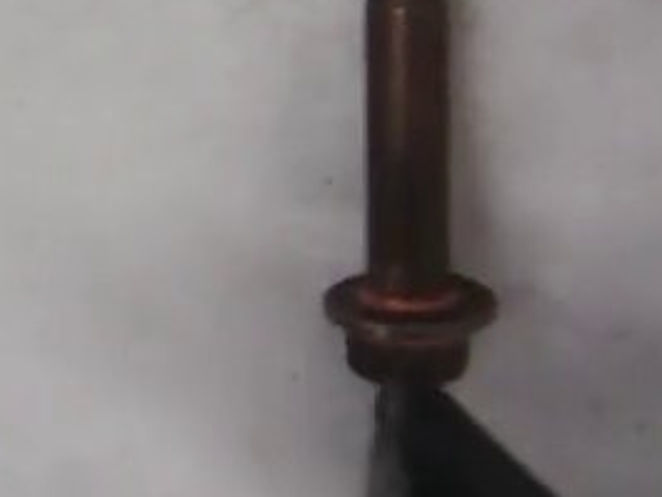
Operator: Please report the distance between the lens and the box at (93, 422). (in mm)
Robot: box not visible
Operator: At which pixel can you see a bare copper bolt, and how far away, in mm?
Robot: (408, 86), 140 mm
